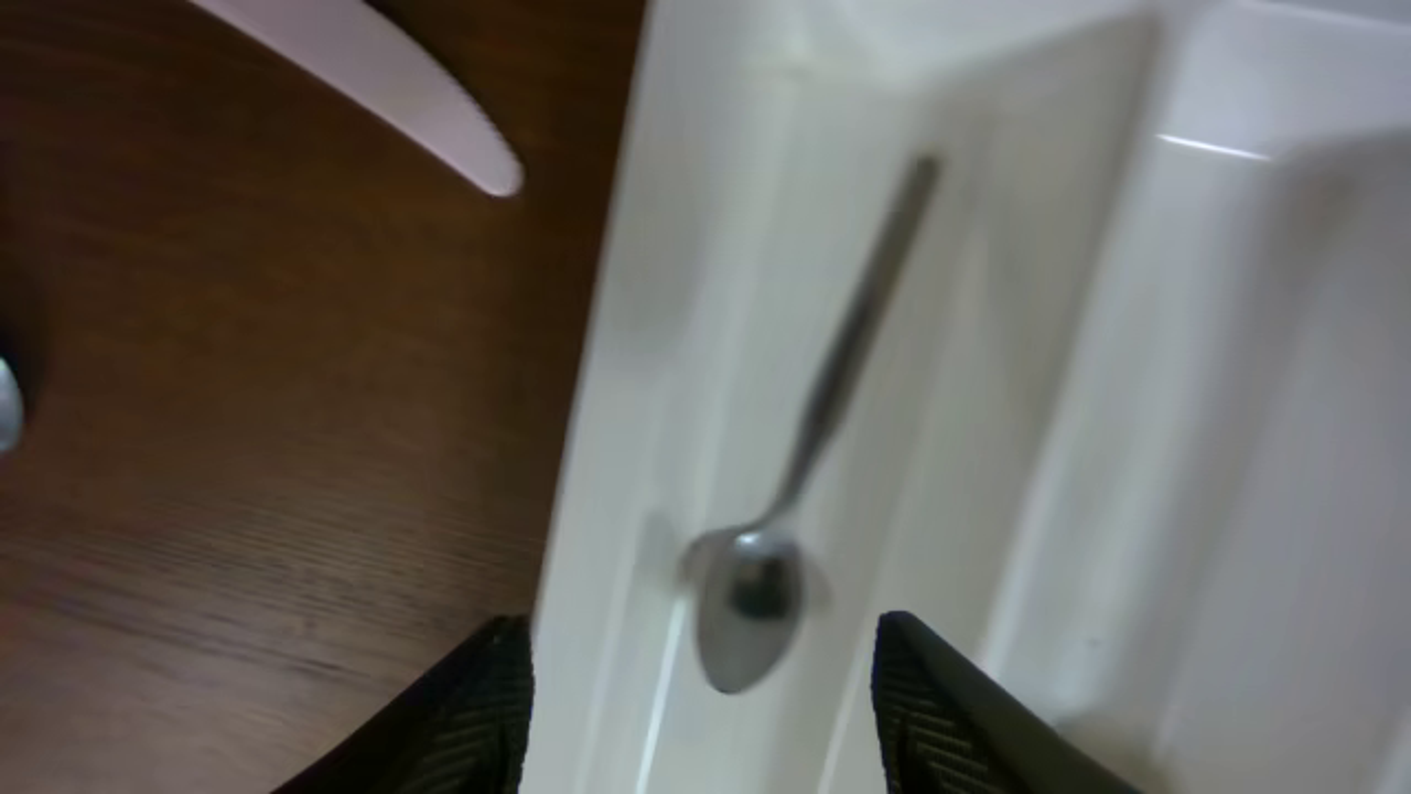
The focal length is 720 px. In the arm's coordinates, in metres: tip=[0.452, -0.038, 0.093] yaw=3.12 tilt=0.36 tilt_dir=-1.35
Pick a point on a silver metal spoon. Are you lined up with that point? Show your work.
Silver metal spoon: pixel (752, 592)
Going straight down, the gripper lands at: (737, 481)
Error right in the image ≈ 0.005 m
Error up in the image ≈ -0.032 m
Image right, in the arm's axes = (cos(yaw), sin(yaw)) = (cos(3.12), sin(3.12)) = (-1.000, 0.022)
Image up, in the arm's axes = (-sin(yaw), cos(yaw)) = (-0.022, -1.000)
Move = error right · image right + error up · image up = 0.005 · (-1.000, 0.022) + (-0.032) · (-0.022, -1.000) = (-0.004, 0.032) m
Target = tip + move = (0.452, -0.038) + (-0.004, 0.032) = (0.448, -0.006) m
Length of the move = √((-0.004)² + 0.032²) = 0.032 m
Lined up (within 0.02 m)? 0.032 ≥ 0.02, so no
